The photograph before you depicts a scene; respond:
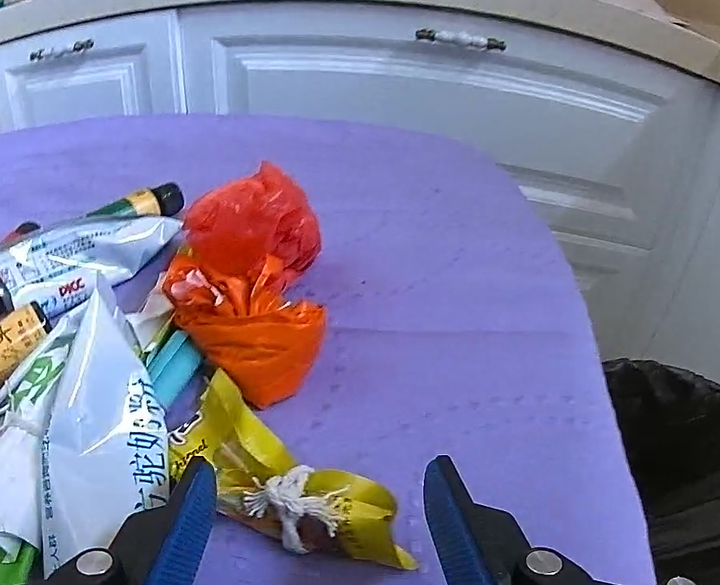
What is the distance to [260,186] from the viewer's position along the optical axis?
0.543 feet

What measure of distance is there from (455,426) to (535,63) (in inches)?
23.87

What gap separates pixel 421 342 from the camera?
0.647 ft

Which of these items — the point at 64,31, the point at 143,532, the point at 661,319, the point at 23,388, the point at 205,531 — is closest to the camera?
the point at 143,532

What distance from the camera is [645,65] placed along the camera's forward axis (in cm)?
56.6

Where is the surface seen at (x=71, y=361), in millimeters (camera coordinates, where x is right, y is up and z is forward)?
(-80, -18, 119)

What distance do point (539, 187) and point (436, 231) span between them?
51.3 cm

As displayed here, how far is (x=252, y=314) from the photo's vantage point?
0.16 metres

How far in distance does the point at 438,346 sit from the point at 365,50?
54.9 centimetres

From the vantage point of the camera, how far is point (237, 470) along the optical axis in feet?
0.42

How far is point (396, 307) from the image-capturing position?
21.4cm

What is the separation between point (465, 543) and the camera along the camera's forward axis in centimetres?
8.1

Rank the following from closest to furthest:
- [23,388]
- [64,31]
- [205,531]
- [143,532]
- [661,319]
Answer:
[143,532] < [205,531] < [23,388] < [64,31] < [661,319]

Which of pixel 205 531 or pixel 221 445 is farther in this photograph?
pixel 221 445

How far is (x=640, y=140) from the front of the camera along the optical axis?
63.7 cm

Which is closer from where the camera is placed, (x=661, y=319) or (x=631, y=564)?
(x=631, y=564)

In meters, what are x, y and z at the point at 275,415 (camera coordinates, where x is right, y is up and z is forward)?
(-0.028, -0.042, 0.162)

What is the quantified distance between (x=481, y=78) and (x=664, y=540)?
58.7 cm

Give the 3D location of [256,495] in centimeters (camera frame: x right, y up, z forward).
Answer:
(-2.7, -5.4, 12.2)

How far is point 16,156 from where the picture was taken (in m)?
0.37

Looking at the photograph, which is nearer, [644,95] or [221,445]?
[221,445]

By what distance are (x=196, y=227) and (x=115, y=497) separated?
3.70 inches

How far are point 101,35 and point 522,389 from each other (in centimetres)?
74.4
